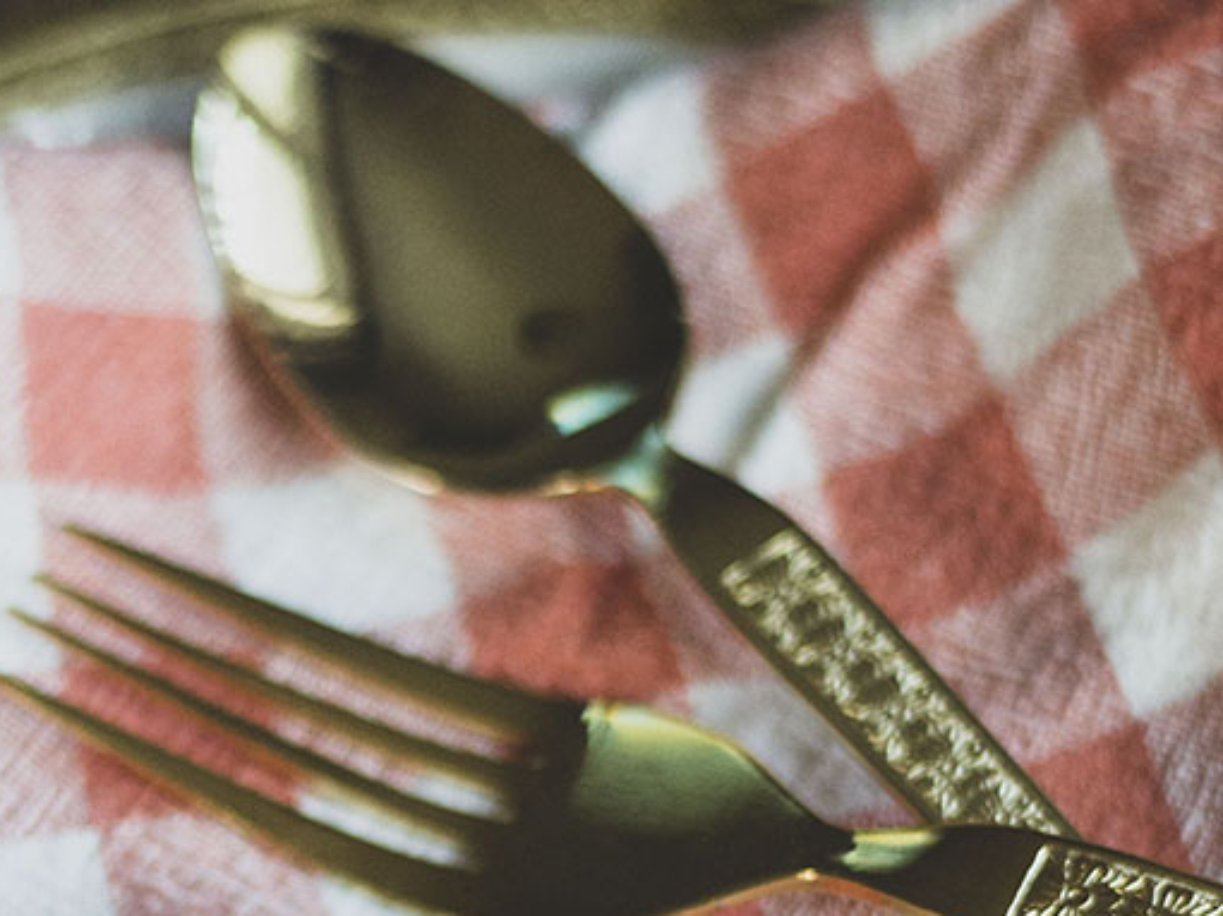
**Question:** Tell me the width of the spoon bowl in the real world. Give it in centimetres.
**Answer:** 3.3

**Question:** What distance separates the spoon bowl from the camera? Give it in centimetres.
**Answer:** 32.3

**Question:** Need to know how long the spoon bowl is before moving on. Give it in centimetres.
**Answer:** 5.3

